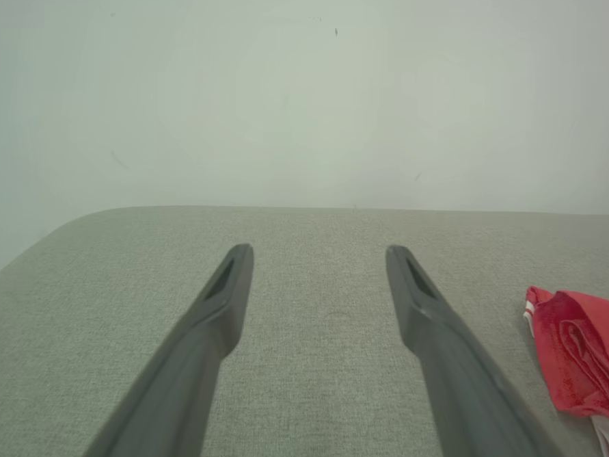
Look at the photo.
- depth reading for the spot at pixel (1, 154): 24.8 inches
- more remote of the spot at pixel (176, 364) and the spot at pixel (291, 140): the spot at pixel (291, 140)
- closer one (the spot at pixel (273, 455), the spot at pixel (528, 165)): the spot at pixel (273, 455)
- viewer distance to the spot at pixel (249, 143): 25.1 inches
